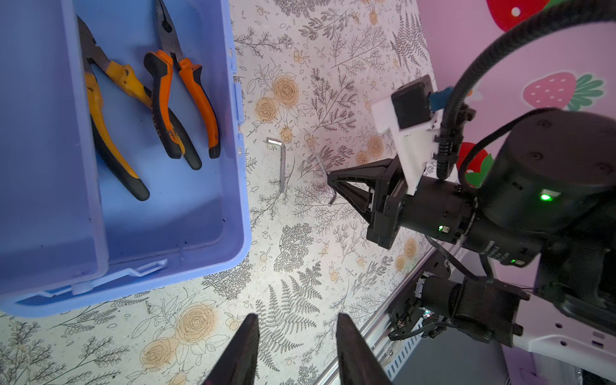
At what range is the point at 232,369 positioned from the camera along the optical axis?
6.4 centimetres

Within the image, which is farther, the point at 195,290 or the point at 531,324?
the point at 531,324

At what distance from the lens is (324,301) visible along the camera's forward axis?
32.6 cm

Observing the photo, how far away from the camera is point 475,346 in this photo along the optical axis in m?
0.554

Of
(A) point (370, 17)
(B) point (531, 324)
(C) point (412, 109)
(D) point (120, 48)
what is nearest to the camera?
(C) point (412, 109)

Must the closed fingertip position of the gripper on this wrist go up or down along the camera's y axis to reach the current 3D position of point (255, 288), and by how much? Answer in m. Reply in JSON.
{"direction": "down", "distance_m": 0.051}

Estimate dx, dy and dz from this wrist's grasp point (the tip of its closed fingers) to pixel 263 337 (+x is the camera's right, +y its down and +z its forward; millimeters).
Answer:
(-44, 114, 185)

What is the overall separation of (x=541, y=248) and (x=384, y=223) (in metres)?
0.117

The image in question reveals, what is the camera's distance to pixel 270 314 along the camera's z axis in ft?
0.930

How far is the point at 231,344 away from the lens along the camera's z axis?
75 mm

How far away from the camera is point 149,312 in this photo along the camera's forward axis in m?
0.219

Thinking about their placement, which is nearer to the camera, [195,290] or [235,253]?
[235,253]

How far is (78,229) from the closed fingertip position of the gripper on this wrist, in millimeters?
149

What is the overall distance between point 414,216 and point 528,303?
235 millimetres

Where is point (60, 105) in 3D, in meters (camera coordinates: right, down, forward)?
(-0.143, -0.055, 0.129)

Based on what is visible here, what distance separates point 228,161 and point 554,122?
0.245 metres

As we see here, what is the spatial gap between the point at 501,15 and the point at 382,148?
1.077 ft

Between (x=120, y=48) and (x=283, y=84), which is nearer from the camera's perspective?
(x=120, y=48)

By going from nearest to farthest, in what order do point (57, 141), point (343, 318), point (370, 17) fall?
1. point (343, 318)
2. point (57, 141)
3. point (370, 17)

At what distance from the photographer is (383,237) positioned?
229 millimetres

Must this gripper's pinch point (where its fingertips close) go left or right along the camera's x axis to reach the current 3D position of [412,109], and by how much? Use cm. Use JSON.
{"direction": "right", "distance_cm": 9.4}

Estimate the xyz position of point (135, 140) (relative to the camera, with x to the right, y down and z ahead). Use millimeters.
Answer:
(-159, -56, 210)

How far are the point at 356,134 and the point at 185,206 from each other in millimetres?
274

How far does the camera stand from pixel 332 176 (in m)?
0.286

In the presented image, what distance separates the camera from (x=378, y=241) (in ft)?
0.772

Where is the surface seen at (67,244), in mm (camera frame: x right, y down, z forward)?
(-144, 25, 134)

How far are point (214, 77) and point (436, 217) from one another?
25.7 cm
